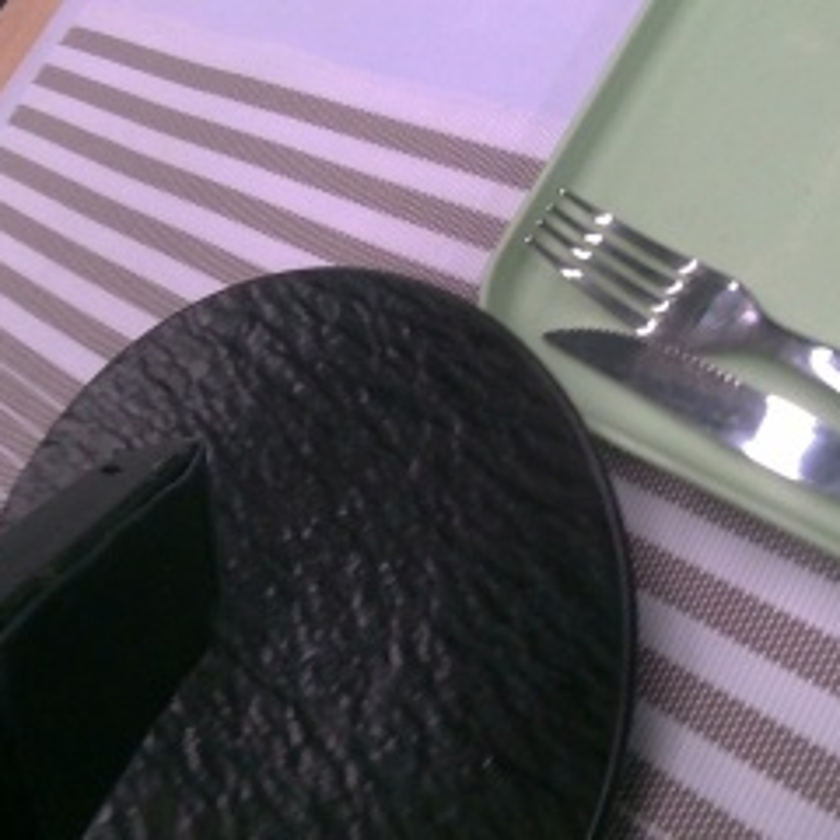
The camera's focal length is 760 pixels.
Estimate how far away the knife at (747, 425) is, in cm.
19.6
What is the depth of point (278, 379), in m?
0.230
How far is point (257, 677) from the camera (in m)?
0.206
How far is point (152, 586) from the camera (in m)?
0.077
